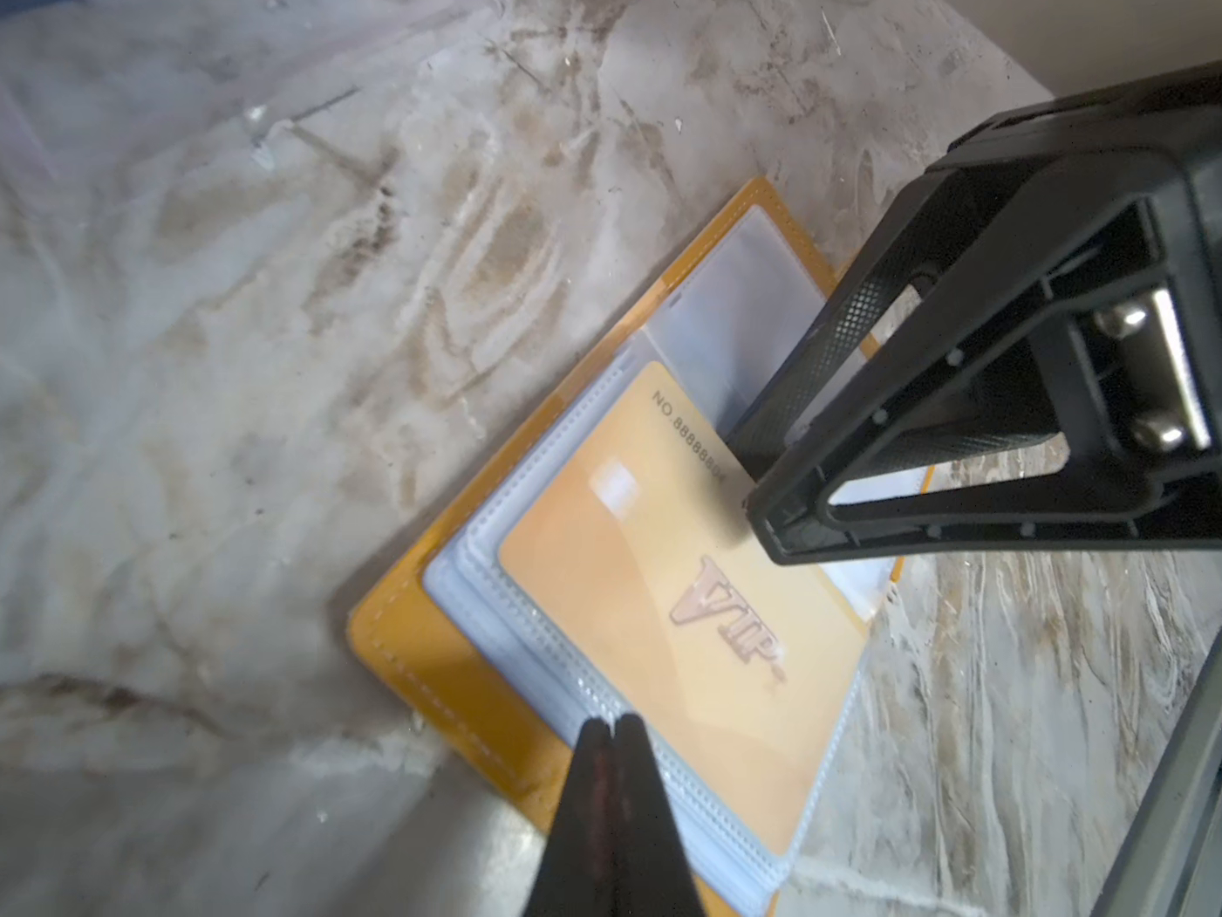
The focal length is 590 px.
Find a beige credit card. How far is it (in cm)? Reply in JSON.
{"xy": [728, 639], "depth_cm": 12.6}
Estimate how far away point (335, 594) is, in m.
0.098
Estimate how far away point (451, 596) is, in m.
0.102
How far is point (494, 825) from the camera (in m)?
0.103
